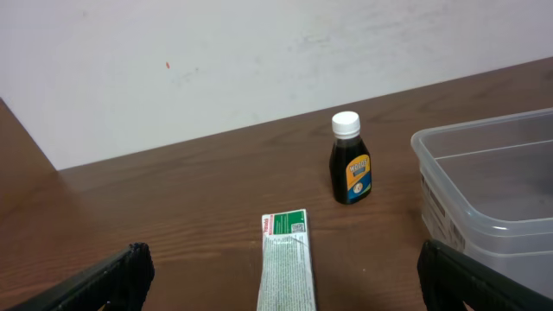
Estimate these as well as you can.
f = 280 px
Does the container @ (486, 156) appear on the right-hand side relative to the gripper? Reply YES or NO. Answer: YES.
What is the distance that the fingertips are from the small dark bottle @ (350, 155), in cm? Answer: Something like 23.8 centimeters.
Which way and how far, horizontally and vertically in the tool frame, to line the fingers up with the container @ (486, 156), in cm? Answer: The gripper should go 20.9 centimeters right and 5.0 centimeters down.
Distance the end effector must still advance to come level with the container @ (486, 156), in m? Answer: 0.179 meters from the fingertips.
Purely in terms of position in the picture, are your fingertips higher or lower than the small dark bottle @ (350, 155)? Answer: The fingertips are lower in the picture.
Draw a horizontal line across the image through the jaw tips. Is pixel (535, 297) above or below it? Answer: Pixel (535, 297) appears below the jaw tips in the image.
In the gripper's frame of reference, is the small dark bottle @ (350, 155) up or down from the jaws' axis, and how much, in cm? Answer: Move the gripper 6.6 centimeters down.
